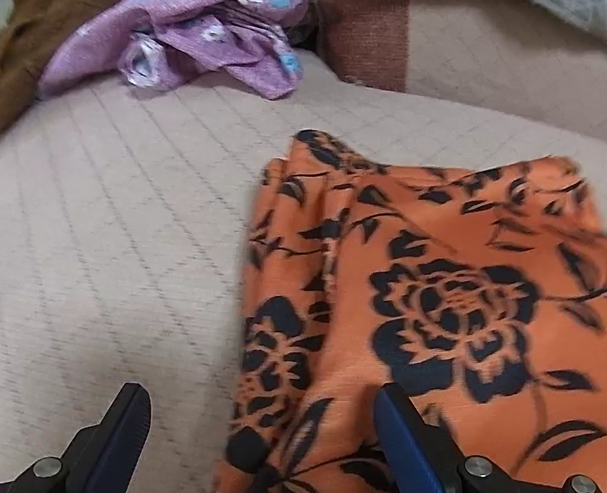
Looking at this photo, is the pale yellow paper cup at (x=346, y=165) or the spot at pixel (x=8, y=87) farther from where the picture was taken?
Not in this picture

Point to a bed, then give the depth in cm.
(x=38, y=295), 20.4 centimetres

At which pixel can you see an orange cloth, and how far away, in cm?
(x=446, y=334), 13.3 centimetres

